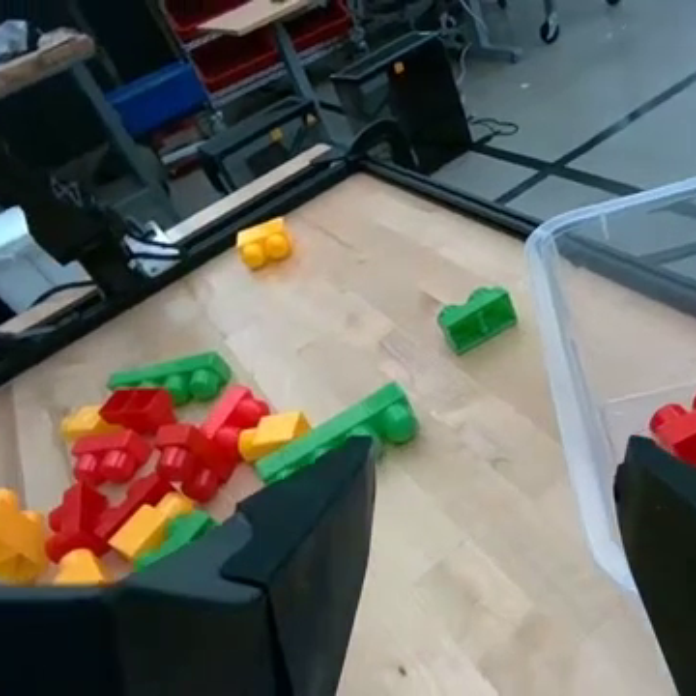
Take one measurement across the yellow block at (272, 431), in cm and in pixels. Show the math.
Physical span ≈ 6.0 cm
Opposite edges: (241, 450), (302, 414)
Apparent span = sqrt((302 - 241)^2 + (450 - 414)^2) = 71 px
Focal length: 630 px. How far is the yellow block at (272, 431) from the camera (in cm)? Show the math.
Depth = focal length * physical span / apparent span = 630 * 6.0 / 71 = 53.2 cm
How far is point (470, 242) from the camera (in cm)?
69.0
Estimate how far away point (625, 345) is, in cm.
50.1
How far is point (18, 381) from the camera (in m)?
0.776
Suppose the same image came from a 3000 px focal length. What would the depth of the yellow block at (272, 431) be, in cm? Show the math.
Depth = focal length * physical span / apparent span = 3000 * 6.0 / 71 = 253.5 cm
